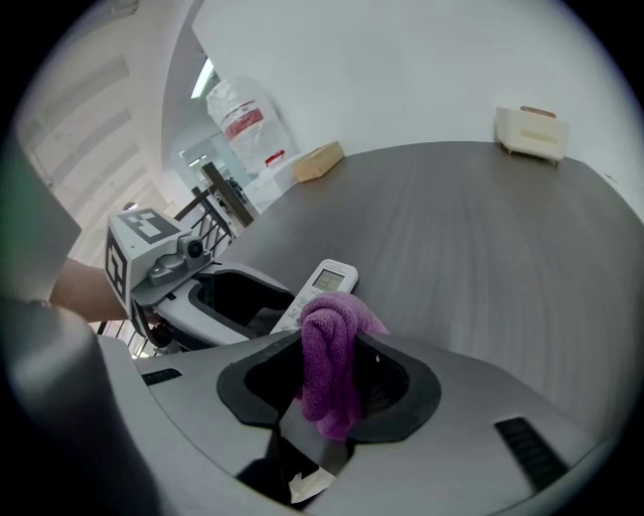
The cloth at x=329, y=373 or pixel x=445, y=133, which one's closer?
The cloth at x=329, y=373.
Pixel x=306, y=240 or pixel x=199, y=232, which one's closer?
Pixel x=306, y=240.
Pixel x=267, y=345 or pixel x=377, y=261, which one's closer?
Pixel x=267, y=345.
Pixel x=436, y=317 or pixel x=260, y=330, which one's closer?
Pixel x=436, y=317.
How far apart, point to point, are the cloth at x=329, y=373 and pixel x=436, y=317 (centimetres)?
About 10.0 cm.
